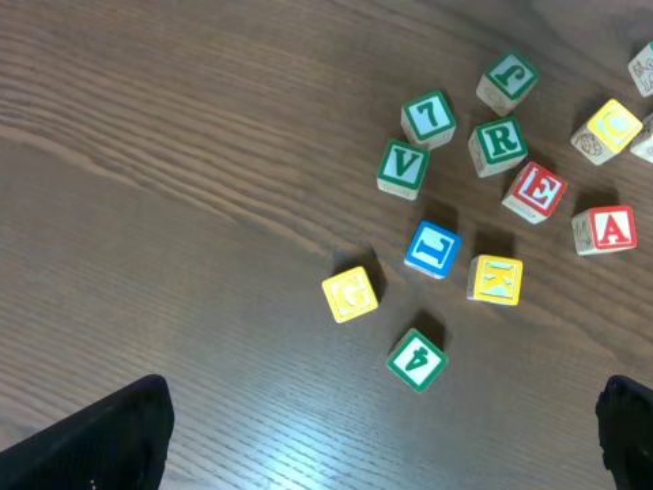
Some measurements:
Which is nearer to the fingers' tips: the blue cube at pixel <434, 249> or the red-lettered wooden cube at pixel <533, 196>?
the blue cube
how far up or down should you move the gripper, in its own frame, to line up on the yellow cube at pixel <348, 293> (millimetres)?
86 mm down
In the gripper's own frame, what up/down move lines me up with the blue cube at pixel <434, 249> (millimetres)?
62 mm down
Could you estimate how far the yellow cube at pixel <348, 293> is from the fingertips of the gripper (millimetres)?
roughly 201 mm
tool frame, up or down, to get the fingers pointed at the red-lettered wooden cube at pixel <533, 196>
down
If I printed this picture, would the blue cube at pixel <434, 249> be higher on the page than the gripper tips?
yes
